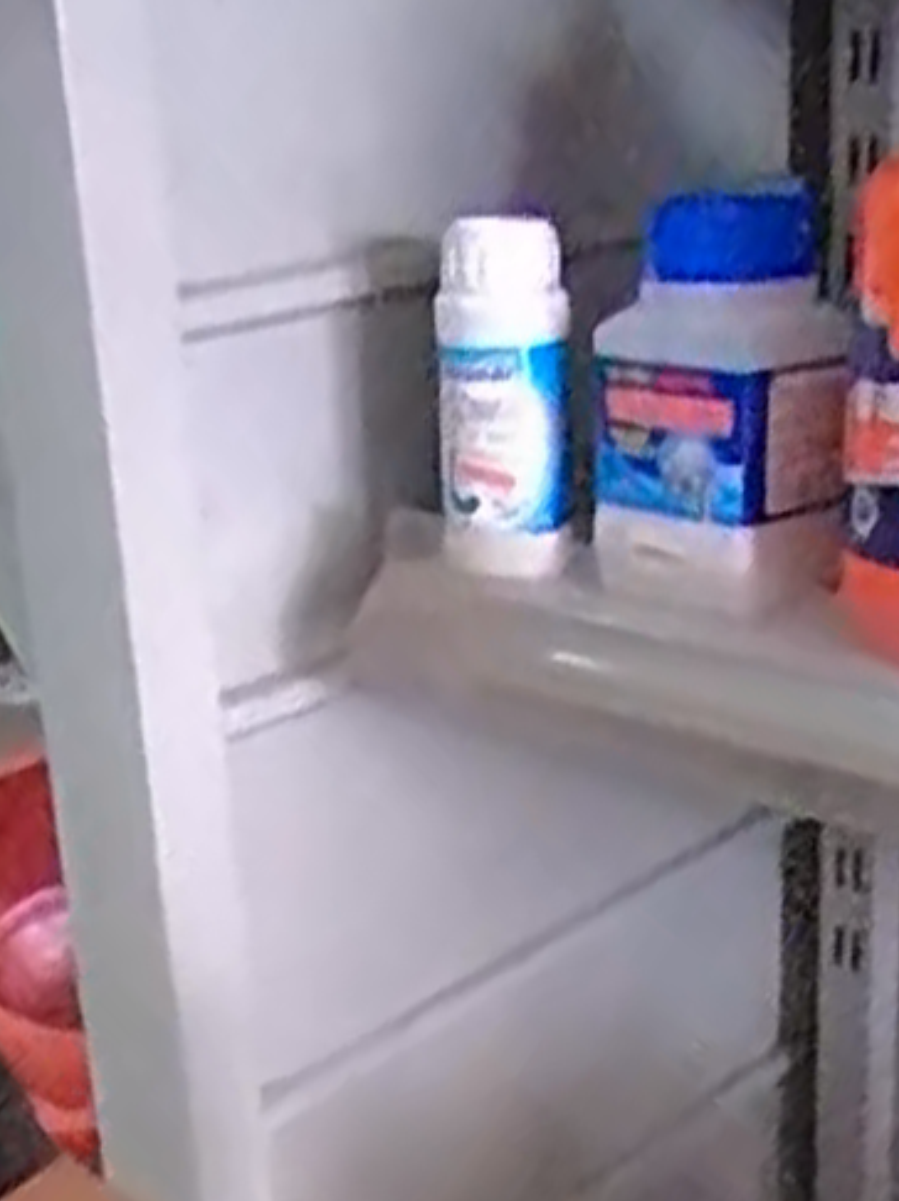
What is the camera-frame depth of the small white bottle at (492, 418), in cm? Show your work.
Edges: (501, 214), (501, 575)
Real span across the view ≈ 11.1 cm
Span in the image = 575 − 214 = 361 px
Focal length ≈ 1920 px
Depth = focal length × real span / span in the image = 1920 × 11.1 / 361 = 59.0 cm
